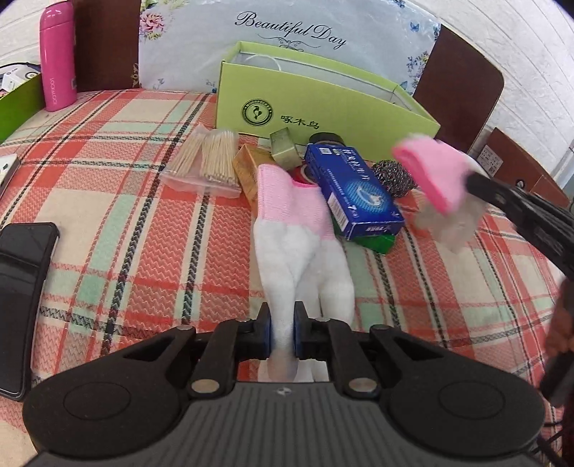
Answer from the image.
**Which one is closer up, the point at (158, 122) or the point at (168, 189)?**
the point at (168, 189)

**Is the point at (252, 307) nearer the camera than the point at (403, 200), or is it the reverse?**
the point at (252, 307)

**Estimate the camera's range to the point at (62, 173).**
20.0 centimeters

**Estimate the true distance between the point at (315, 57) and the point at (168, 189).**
31.5 centimeters

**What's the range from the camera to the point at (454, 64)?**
33.7 centimeters

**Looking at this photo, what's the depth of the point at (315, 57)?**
34.7 centimeters

